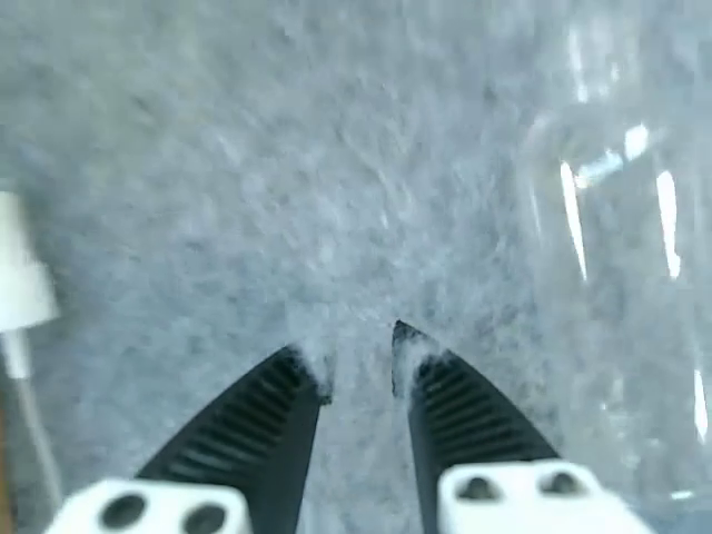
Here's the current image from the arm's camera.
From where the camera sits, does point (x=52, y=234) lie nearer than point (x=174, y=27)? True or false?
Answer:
false
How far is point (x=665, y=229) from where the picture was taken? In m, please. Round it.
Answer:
0.14 m
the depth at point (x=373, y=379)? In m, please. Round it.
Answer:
0.16 m
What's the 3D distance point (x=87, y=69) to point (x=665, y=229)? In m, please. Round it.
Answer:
0.16 m
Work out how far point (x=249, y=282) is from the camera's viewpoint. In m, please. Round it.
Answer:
0.15 m
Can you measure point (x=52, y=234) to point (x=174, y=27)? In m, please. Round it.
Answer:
0.07 m
